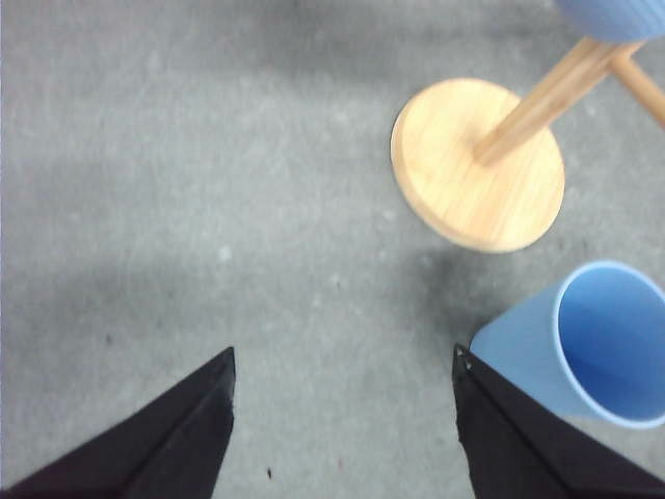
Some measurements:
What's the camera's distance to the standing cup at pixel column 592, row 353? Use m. 0.304
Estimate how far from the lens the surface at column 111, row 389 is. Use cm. 27.7
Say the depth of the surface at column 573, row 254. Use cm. 39.2
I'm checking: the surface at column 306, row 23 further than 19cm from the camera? Yes.
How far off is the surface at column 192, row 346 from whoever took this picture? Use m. 0.295
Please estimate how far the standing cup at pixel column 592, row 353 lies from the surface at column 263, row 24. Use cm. 34.9
